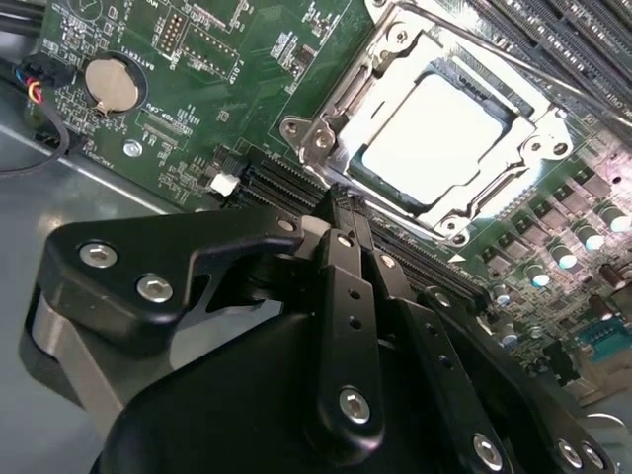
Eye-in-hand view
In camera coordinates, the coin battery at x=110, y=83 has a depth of 146 millimetres.
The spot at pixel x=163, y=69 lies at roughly 148 millimetres from the camera.
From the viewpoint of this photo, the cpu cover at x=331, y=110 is 148 millimetres away.
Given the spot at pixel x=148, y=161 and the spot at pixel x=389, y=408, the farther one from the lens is the spot at pixel x=148, y=161.
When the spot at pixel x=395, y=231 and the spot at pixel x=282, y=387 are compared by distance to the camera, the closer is the spot at pixel x=282, y=387.
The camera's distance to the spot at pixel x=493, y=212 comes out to 176 millimetres.
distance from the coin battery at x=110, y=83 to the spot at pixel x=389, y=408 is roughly 147 millimetres
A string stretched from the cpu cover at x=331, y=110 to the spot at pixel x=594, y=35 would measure 93 millimetres.
